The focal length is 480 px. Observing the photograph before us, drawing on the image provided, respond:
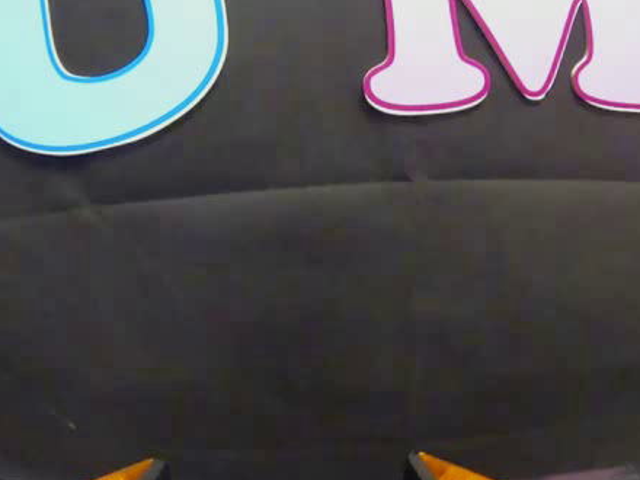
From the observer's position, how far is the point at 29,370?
0.542 metres

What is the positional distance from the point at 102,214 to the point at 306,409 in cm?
35.3

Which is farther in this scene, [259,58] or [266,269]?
[266,269]

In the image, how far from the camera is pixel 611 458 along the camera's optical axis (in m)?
0.587

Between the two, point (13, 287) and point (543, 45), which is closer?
point (543, 45)

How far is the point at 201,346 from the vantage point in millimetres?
515

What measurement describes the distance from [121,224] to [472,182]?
1.155ft

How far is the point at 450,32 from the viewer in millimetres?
384

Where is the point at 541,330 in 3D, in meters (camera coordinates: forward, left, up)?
(0.499, -0.258, -0.114)

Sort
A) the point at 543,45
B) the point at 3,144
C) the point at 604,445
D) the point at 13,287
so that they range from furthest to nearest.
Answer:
the point at 604,445, the point at 13,287, the point at 3,144, the point at 543,45

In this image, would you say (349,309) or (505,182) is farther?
(349,309)

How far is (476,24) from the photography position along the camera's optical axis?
0.381 metres

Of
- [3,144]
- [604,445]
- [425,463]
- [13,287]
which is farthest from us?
[604,445]

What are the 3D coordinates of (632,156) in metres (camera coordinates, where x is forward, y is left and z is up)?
(0.419, -0.329, 0.109)

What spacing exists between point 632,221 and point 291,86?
391 mm

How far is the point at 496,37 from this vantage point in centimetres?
38.4

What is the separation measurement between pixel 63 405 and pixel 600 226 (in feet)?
2.396

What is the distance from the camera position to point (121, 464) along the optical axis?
610mm

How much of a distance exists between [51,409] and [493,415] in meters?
0.618

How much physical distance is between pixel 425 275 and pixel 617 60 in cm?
33.5

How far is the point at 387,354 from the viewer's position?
0.514m

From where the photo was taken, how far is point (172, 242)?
46.7 centimetres

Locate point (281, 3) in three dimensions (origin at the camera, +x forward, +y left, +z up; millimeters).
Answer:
(378, 30, 244)
